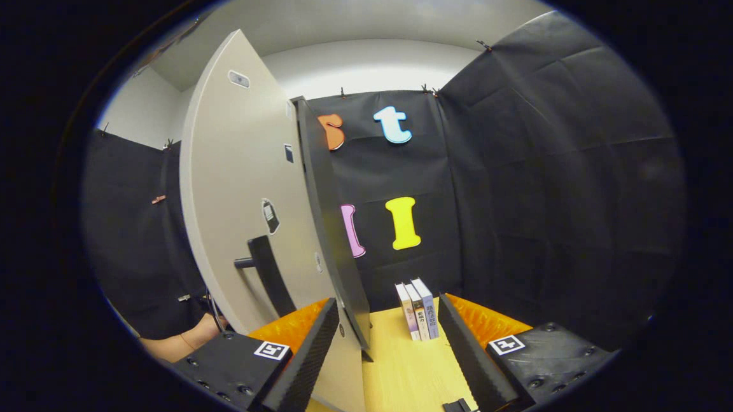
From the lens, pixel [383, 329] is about 674 millimetres away.
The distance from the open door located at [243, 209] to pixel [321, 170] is 379 millimetres.
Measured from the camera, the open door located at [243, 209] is 173 millimetres away.
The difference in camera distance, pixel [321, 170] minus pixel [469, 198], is -451 millimetres.
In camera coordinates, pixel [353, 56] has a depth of 1139 millimetres.
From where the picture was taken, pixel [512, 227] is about 696 millimetres away.
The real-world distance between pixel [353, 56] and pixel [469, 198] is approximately 1421 millimetres.
